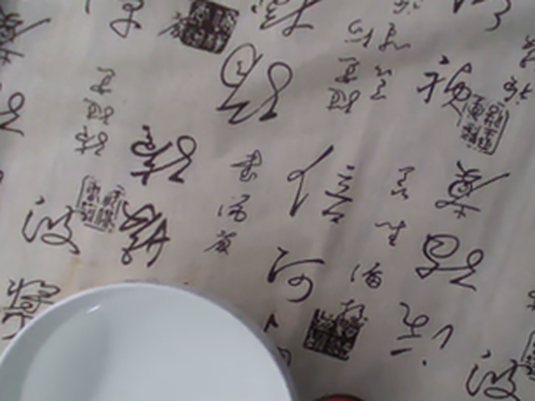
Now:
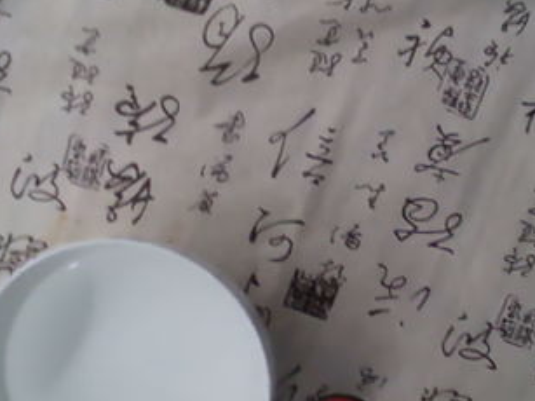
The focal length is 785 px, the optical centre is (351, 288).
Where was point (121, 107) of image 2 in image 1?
[136, 147]
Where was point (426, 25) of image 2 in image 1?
[444, 61]
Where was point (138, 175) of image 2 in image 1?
[154, 216]
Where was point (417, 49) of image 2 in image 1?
[436, 86]
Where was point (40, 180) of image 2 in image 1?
[53, 223]
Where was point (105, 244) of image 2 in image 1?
[124, 288]
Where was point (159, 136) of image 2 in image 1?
[175, 176]
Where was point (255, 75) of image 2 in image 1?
[272, 114]
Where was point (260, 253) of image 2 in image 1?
[279, 293]
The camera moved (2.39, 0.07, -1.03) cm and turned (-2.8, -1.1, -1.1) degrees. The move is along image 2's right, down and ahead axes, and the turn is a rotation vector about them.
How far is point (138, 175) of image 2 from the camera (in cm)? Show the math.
Match in image 1: (154, 216)
Lens distortion: small
With the camera's turn undone = (154, 216) rotated by (2.8, 1.1, 1.1) degrees = (171, 174)
Disparity in x = 171 - 138 = 33 px
Pixels from centre = 171 - 351 = -180 px
Depth = (focal length × move right - pixels from centre × move ahead) / disparity = (785 × 2.39 - (-180) × (-1.03)) / 33 = (1876.15 - 185.4) / 33 = 1690.75 / 33 = 51.2 cm
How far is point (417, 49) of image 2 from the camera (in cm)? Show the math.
Match in image 1: (436, 86)
Lens distortion: small
With the camera's turn undone = (436, 86) rotated by (2.8, 1.1, 1.1) degrees = (457, 46)
Disparity in x = 457 - 417 = 40 px
Pixels from centre = 457 - 351 = 106 px
Depth = (focal length × move right - pixels from centre × move ahead) / disparity = (785 × 2.39 - 106 × (-1.03)) / 40 = (1876.15 - (-109.18)) / 40 = 1985.33 / 40 = 49.6 cm
